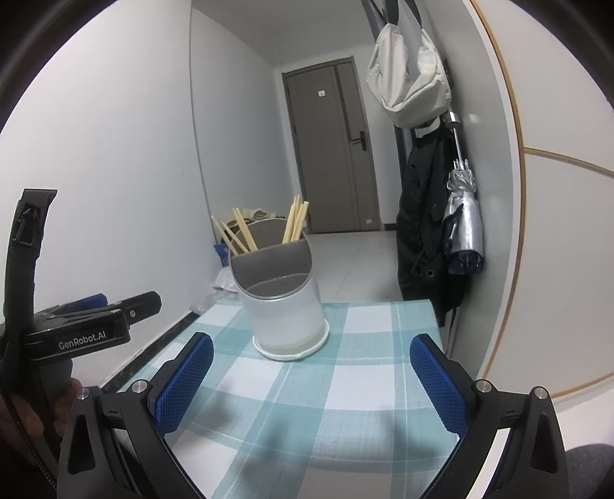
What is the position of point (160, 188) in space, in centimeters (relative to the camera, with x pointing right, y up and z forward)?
(-80.2, 40.4, 100.1)

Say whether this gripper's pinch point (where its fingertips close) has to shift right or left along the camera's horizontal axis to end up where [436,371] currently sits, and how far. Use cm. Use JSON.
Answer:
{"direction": "right", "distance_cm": 4.8}

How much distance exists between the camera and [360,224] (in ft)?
8.486

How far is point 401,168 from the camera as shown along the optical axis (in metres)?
0.877

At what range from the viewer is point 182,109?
3.423 ft

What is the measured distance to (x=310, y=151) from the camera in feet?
7.972

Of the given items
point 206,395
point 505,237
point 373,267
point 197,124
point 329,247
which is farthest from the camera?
point 329,247

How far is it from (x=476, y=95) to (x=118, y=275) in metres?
1.316

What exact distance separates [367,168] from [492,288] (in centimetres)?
225.3

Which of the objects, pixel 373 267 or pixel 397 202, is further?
pixel 397 202

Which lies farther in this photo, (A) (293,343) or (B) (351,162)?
(B) (351,162)

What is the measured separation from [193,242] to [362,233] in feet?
5.720

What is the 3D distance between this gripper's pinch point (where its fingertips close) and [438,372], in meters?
0.071

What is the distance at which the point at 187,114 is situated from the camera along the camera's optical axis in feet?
3.585

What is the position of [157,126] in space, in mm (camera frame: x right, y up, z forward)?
(-847, 753, 905)

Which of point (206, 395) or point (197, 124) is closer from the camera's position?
point (206, 395)

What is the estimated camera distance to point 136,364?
81.0 cm

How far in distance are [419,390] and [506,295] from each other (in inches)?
8.68

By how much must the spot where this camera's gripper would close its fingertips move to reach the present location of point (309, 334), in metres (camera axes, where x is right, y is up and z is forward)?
(-0.007, -0.053, 0.173)

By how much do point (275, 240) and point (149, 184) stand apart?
3.404ft

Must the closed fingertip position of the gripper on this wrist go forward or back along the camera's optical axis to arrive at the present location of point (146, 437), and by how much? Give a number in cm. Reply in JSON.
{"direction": "back", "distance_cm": 8.9}

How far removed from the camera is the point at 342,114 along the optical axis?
2.140 m

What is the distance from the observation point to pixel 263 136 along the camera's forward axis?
1.959 m

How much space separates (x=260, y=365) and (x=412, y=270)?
369 mm

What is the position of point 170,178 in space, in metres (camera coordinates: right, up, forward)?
(-0.782, 0.478, 1.060)

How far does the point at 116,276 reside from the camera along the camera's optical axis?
2.566ft

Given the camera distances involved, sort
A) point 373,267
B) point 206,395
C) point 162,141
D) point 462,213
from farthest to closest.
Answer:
point 373,267 → point 162,141 → point 462,213 → point 206,395
